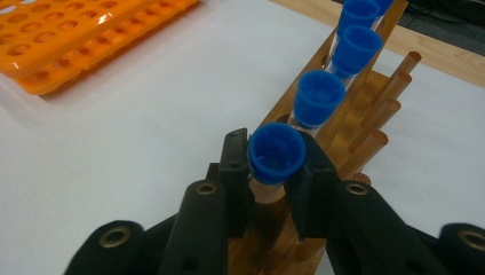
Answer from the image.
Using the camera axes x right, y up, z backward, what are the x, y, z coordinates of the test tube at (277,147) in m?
[0.012, -0.003, -0.085]
